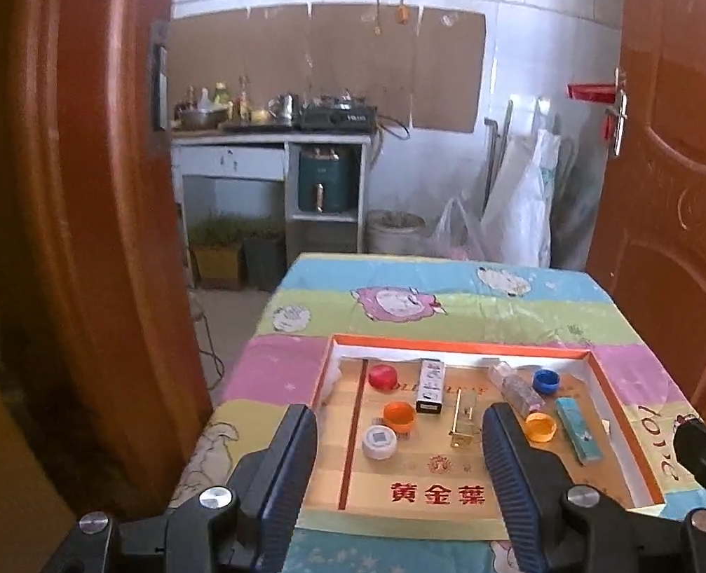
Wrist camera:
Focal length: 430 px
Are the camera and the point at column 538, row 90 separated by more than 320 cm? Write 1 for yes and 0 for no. 0
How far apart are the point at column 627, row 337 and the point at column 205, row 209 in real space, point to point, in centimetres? 194.5 cm.
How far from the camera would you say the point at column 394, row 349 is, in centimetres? 46.7 cm.
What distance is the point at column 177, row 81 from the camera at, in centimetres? 208.5 cm.
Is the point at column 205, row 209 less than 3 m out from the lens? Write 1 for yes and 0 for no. 1
